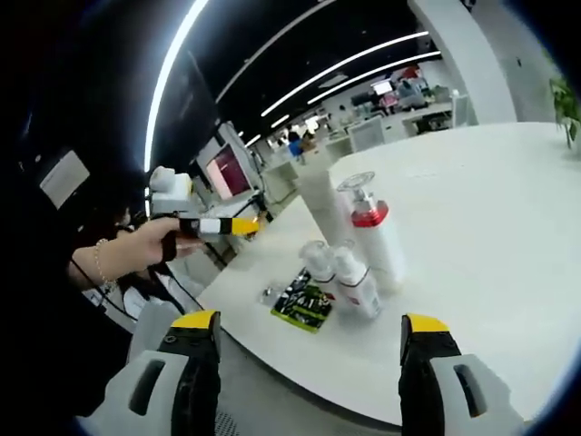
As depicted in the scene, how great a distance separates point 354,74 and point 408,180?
209.30 inches

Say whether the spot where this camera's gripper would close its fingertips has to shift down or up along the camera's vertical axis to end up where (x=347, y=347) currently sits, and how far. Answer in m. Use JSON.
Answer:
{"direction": "down", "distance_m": 0.096}

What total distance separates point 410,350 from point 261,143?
220.55 inches

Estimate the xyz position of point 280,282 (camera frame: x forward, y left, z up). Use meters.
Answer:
(0.397, 0.047, -0.119)

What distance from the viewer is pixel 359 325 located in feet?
0.732

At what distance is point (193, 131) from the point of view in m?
0.626

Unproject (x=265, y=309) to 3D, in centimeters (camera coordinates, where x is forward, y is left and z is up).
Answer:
(34.4, 7.1, -15.9)

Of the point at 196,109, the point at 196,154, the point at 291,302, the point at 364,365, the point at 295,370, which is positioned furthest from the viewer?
the point at 196,154

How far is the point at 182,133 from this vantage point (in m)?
0.703

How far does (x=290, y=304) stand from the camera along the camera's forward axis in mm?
320

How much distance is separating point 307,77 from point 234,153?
4.513m

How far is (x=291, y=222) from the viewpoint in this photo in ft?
2.175

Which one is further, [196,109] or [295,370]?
[196,109]

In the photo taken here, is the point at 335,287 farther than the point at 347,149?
No

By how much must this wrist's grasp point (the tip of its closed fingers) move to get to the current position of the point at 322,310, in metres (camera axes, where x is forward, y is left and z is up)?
(0.147, -0.020, -0.072)

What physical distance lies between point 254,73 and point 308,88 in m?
1.894

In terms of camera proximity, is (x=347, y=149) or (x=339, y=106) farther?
(x=339, y=106)

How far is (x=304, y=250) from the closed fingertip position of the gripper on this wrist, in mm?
95

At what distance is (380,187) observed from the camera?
1.781 ft

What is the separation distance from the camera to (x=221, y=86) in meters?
2.704

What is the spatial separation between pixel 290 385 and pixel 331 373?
6.7 centimetres

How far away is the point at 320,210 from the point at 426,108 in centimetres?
308.2

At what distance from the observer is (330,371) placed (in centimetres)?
18.2

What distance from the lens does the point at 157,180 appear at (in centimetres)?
22.3

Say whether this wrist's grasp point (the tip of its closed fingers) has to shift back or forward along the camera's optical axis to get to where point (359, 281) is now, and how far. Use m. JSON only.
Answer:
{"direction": "forward", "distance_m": 0.058}

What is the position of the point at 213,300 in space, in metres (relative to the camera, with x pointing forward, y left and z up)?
(0.468, 0.247, -0.203)

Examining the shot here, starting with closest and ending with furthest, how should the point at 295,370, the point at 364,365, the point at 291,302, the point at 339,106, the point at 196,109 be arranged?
1. the point at 364,365
2. the point at 295,370
3. the point at 291,302
4. the point at 196,109
5. the point at 339,106
